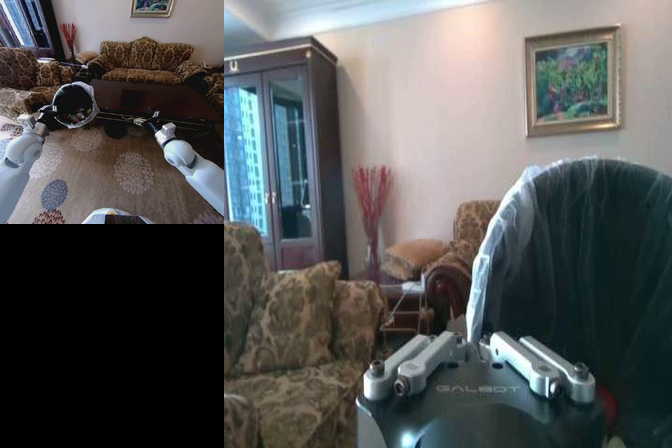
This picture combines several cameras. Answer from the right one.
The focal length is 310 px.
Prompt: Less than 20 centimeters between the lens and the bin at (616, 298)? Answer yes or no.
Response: no

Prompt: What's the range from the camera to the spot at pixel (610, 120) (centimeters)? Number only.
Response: 254.4

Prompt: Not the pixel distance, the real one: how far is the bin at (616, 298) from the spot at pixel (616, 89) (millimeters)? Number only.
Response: 2746

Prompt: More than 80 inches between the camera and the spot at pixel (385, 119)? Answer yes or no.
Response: yes

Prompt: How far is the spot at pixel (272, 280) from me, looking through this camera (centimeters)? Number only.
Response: 150.5

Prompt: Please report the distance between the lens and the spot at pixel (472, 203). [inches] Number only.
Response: 99.2

